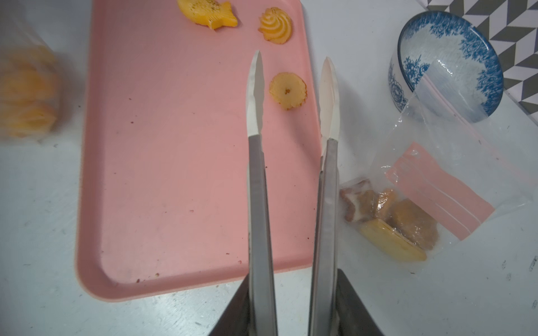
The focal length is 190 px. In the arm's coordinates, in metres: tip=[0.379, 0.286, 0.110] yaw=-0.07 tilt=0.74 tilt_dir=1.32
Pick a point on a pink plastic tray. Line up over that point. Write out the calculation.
Pink plastic tray: pixel (175, 181)
Spot straight below the gripper: (267, 256)
Error right in the picture ~ -0.092 m
Error up in the picture ~ 0.066 m
Picture right, in the arm's axes = (cos(yaw), sin(yaw)) = (cos(-0.07), sin(-0.07)) = (0.998, -0.070)
Picture up, in the arm's axes = (-sin(yaw), cos(yaw)) = (0.070, 0.998)
Move = error right * picture right + error up * picture up = -0.092 * (0.998, -0.070) + 0.066 * (0.070, 0.998) = (-0.087, 0.072) m
New position = tip + move = (0.379, 0.286) + (-0.087, 0.072) = (0.292, 0.358) m
Distance to move = sqrt((-0.087)**2 + 0.072**2) = 0.113 m
Already lined up (within 0.02 m)? 0.113 >= 0.02, so no
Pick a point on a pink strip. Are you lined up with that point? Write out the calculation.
Pink strip: pixel (436, 197)
Spot straight below the gripper: (267, 256)
Error right in the picture ~ 0.135 m
Error up in the picture ~ 0.051 m
Picture right, in the arm's axes = (cos(yaw), sin(yaw)) = (cos(-0.07), sin(-0.07)) = (0.998, -0.070)
Picture up, in the arm's axes = (-sin(yaw), cos(yaw)) = (0.070, 0.998)
Move = error right * picture right + error up * picture up = 0.135 * (0.998, -0.070) + 0.051 * (0.070, 0.998) = (0.138, 0.041) m
New position = tip + move = (0.379, 0.286) + (0.138, 0.041) = (0.517, 0.327) m
Distance to move = sqrt(0.138**2 + 0.041**2) = 0.144 m
Lined up (within 0.02 m)? 0.144 >= 0.02, so no
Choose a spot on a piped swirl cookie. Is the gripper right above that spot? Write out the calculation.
Piped swirl cookie: pixel (274, 25)
Spot straight below the gripper: (267, 256)
Error right in the picture ~ 0.000 m
Error up in the picture ~ 0.243 m
Picture right, in the arm's axes = (cos(yaw), sin(yaw)) = (cos(-0.07), sin(-0.07)) = (0.998, -0.070)
Picture up, in the arm's axes = (-sin(yaw), cos(yaw)) = (0.070, 0.998)
Move = error right * picture right + error up * picture up = 0.000 * (0.998, -0.070) + 0.243 * (0.070, 0.998) = (0.017, 0.243) m
New position = tip + move = (0.379, 0.286) + (0.017, 0.243) = (0.396, 0.529) m
Distance to move = sqrt(0.017**2 + 0.243**2) = 0.244 m
Lined up (within 0.02 m)? 0.244 >= 0.02, so no
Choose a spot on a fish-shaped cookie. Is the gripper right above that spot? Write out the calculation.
Fish-shaped cookie: pixel (207, 13)
Spot straight below the gripper: (267, 256)
Error right in the picture ~ -0.077 m
Error up in the picture ~ 0.243 m
Picture right, in the arm's axes = (cos(yaw), sin(yaw)) = (cos(-0.07), sin(-0.07)) = (0.998, -0.070)
Picture up, in the arm's axes = (-sin(yaw), cos(yaw)) = (0.070, 0.998)
Move = error right * picture right + error up * picture up = -0.077 * (0.998, -0.070) + 0.243 * (0.070, 0.998) = (-0.060, 0.248) m
New position = tip + move = (0.379, 0.286) + (-0.060, 0.248) = (0.319, 0.534) m
Distance to move = sqrt((-0.060)**2 + 0.248**2) = 0.255 m
Lined up (within 0.02 m)? 0.255 >= 0.02, so no
